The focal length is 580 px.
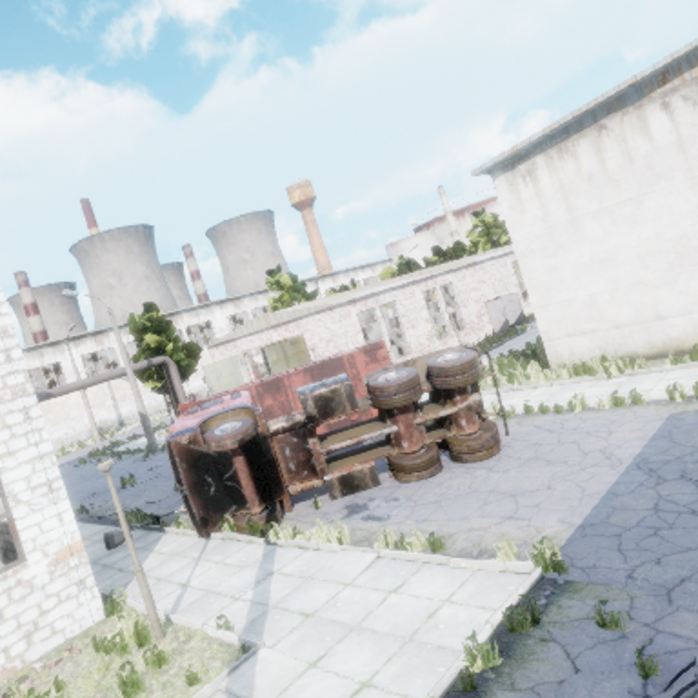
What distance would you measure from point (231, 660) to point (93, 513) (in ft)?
49.9

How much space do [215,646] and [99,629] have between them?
11.1 feet

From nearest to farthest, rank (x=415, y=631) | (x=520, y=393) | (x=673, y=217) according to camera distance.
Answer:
(x=415, y=631) → (x=673, y=217) → (x=520, y=393)

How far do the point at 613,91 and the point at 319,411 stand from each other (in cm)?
1352

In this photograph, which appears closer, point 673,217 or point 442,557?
point 442,557

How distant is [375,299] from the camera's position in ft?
105

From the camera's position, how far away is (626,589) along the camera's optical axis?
27.5 feet

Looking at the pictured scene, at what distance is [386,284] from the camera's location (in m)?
36.9

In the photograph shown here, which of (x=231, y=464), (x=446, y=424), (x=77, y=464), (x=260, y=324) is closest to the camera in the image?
(x=231, y=464)

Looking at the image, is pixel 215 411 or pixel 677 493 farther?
pixel 215 411

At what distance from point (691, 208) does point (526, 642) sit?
1598cm

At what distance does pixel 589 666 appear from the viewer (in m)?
7.05

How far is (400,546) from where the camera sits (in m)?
11.1

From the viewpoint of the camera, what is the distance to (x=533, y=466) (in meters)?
14.0

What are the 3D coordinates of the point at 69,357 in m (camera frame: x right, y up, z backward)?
(-26.45, -0.81, -51.65)

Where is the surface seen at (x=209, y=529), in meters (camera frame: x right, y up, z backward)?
(-3.72, -4.75, -14.95)

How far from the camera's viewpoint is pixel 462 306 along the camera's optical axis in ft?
126

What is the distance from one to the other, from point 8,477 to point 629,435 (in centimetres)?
1349

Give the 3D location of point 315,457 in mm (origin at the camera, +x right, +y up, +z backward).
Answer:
(-953, -2761, -14901)

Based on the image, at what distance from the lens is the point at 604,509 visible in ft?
35.7

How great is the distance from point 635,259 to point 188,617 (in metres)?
17.5

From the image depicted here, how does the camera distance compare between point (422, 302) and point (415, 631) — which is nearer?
point (415, 631)

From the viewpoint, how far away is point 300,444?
15.0 meters
